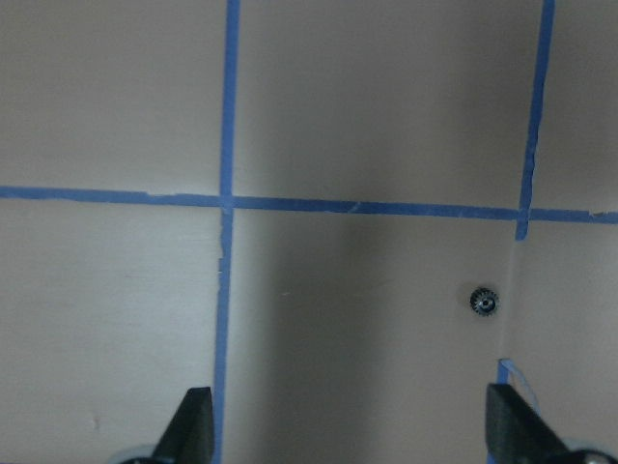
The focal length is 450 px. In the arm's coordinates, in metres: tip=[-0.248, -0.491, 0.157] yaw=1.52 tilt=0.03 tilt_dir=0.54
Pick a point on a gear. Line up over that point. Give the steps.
Gear: pixel (484, 300)
Going straight down, the gripper lands at: (324, 280)
Error right in the image ≈ 0.120 m
Error up in the image ≈ -0.017 m
Image right, in the arm's axes = (cos(yaw), sin(yaw)) = (cos(1.52), sin(1.52)) = (0.051, 0.999)
Image up, in the arm's axes = (-sin(yaw), cos(yaw)) = (-0.999, 0.051)
Move = error right · image right + error up · image up = 0.120 · (0.051, 0.999) + (-0.017) · (-0.999, 0.051) = (0.023, 0.119) m
Target = tip + move = (-0.248, -0.491) + (0.023, 0.119) = (-0.225, -0.372) m
Distance to move = √(0.023² + 0.119²) = 0.121 m
Lined up to begin with (within 0.02 m)? 0.121 ≥ 0.02, so no
